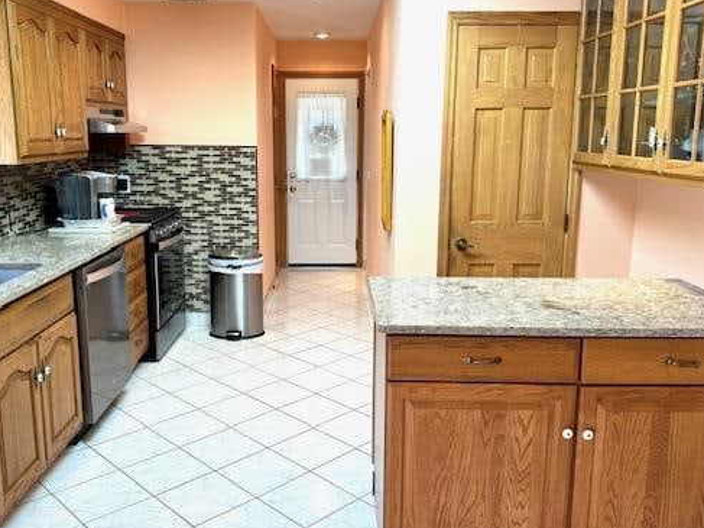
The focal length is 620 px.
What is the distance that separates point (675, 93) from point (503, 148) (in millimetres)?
1024

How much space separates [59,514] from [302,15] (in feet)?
12.7

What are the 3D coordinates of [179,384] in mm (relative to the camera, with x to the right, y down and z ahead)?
(-1001, 696, 3594)

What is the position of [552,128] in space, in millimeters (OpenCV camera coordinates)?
(1014, -688, 3153)

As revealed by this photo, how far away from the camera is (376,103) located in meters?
4.69

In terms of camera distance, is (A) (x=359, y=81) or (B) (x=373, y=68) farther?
(A) (x=359, y=81)

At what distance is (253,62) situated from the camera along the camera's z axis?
4410 mm

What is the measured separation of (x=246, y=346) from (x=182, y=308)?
2.05 ft

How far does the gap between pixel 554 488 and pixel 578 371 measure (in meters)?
0.39

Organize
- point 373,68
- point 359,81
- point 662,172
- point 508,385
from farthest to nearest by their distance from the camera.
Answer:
point 359,81, point 373,68, point 662,172, point 508,385

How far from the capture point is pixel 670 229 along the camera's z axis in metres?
2.85

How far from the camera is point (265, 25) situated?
506 cm

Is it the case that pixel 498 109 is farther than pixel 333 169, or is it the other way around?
pixel 333 169

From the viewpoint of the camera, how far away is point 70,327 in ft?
8.81

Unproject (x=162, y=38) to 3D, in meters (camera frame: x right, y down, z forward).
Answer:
(-1.34, -1.60, 4.32)

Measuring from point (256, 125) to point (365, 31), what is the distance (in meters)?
1.83

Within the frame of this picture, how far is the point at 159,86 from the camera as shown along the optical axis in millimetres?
4366

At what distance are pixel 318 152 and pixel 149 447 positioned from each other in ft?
14.0

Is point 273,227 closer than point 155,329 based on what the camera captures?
No

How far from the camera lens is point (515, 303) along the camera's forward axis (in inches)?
83.2

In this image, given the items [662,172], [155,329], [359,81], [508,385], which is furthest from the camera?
[359,81]

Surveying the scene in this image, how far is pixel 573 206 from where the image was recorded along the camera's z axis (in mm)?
3213

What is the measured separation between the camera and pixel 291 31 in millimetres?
5637
